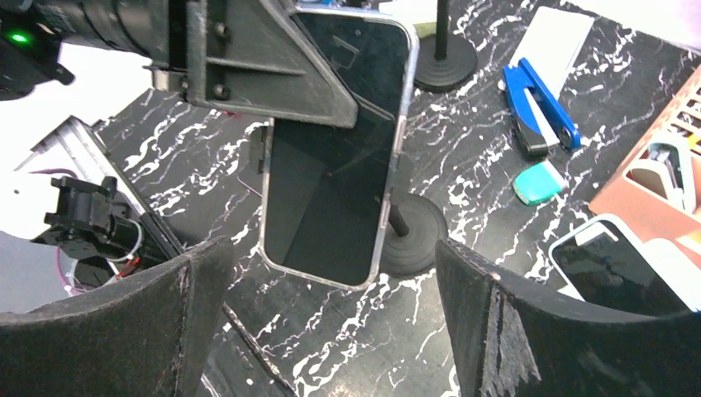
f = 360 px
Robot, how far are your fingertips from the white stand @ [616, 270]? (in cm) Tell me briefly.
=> Approximately 30.8 cm.
